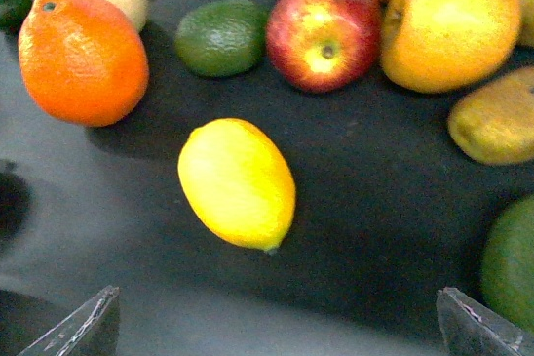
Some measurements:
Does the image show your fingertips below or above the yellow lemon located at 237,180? Below.
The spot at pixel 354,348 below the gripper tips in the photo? Yes.
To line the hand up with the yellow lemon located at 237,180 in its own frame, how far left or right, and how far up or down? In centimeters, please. Left 1.3 centimeters, down 2.5 centimeters.
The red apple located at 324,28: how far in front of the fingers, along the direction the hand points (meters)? 0.215 meters.
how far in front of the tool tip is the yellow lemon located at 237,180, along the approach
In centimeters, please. 12.7 centimeters.
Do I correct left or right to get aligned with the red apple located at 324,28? Right.
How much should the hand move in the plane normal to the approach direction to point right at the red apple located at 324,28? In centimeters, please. Right 4.5 centimeters, up 4.8 centimeters.
